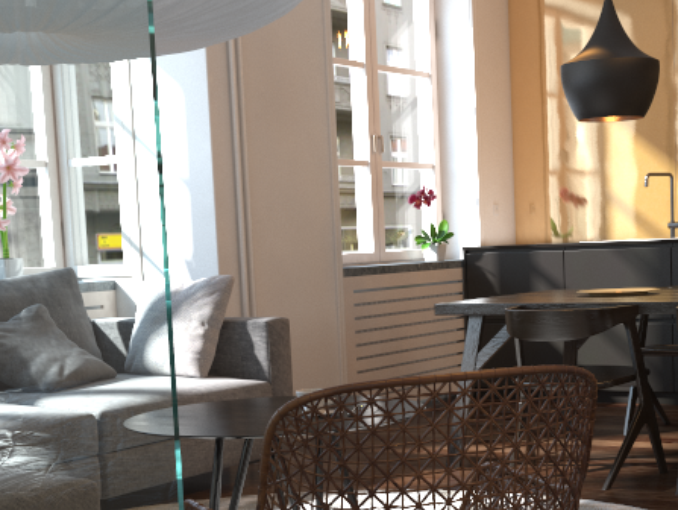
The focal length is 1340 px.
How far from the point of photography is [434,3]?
811cm

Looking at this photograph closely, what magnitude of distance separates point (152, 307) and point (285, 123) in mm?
4962

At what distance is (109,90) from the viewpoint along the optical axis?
160 cm

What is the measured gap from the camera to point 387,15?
55454 millimetres

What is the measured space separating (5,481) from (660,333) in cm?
577

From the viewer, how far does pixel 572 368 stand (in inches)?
95.2

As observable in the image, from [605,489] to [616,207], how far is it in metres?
3.41

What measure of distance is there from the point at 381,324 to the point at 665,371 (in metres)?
1.55

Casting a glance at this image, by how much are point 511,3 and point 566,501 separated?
20.0 ft

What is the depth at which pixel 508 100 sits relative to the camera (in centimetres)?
834

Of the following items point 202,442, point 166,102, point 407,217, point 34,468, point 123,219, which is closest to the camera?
point 123,219

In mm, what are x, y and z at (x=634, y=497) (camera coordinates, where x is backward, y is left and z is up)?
(-4669, -1053, -858)

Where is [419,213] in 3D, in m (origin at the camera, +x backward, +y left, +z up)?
(-55.56, -3.33, 1.69)

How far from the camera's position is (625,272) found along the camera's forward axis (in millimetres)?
7205

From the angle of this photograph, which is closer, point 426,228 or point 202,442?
point 202,442

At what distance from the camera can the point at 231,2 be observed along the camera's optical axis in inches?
124

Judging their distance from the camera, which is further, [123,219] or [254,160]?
[254,160]

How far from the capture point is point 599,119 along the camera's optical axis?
579 cm

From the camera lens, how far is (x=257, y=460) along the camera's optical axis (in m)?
5.37

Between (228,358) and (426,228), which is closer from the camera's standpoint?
(228,358)

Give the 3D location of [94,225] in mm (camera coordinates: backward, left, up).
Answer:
(-1624, 288, 33)

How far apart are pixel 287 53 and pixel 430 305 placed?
5.71 feet

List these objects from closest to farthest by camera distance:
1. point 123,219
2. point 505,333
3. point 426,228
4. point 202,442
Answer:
point 123,219
point 202,442
point 505,333
point 426,228
